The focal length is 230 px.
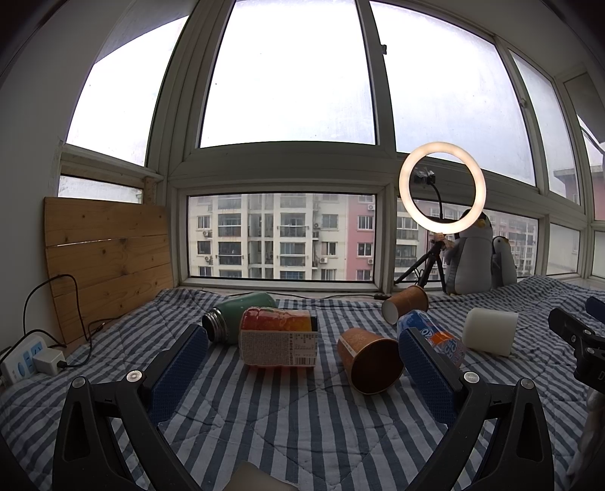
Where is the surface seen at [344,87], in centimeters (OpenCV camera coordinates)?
(14.5, -58.9, 64.0)

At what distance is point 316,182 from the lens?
2.214 feet

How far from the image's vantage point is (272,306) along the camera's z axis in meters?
0.40

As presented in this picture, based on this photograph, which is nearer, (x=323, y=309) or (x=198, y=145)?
(x=323, y=309)

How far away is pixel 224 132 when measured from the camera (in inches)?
26.54

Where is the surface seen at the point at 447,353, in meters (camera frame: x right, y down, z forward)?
(0.178, 0.119, 0.229)

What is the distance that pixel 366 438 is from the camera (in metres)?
0.17

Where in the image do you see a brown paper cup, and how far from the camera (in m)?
[369, 359], 0.257 m

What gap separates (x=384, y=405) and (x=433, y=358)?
0.19 metres

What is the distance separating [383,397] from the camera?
0.744 feet

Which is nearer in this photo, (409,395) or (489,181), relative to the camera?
(409,395)

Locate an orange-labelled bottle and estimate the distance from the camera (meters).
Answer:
[280,342], 0.270 meters

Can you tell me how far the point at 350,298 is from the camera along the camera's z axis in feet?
2.20

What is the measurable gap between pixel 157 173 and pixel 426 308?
0.86 m

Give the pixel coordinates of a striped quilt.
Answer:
(303, 434)

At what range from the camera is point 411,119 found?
66.5 centimetres

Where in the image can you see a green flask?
(238, 315)

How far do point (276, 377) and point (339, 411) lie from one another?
0.322ft

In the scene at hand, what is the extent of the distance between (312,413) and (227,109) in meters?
0.86

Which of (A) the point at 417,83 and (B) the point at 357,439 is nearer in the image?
(B) the point at 357,439

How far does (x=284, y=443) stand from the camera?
6.46 inches
